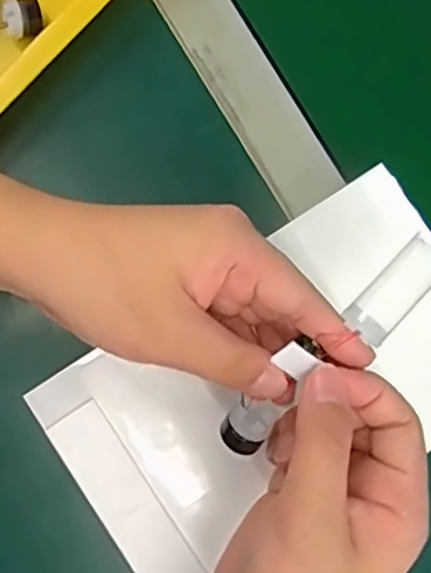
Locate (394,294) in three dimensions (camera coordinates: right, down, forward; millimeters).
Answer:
(75, 3, 279)

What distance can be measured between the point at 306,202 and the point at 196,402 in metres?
0.131

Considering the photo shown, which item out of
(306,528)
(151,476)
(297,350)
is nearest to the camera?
(306,528)

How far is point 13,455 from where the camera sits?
14.68 inches

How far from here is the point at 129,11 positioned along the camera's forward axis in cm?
36.6

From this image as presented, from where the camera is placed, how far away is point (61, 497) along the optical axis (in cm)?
37.2

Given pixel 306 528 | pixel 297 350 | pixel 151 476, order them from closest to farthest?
1. pixel 306 528
2. pixel 297 350
3. pixel 151 476

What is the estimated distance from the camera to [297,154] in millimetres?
395

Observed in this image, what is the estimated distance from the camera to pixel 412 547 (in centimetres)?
28.4

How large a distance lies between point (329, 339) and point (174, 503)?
5.40 inches

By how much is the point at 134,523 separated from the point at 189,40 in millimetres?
270

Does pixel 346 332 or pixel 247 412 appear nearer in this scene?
pixel 346 332

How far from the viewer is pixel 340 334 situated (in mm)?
288

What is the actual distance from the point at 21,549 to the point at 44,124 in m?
0.226

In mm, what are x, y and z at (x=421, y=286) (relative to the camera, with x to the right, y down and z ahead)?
(87, 0, 281)

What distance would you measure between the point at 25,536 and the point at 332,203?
242mm

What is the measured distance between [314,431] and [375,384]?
4.0 cm

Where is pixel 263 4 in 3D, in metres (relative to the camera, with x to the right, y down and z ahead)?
(0.033, -0.192, 0.438)

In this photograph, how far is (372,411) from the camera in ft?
0.982

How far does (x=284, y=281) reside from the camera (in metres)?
0.279

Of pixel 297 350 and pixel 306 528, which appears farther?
pixel 297 350

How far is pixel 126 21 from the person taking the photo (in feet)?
1.210
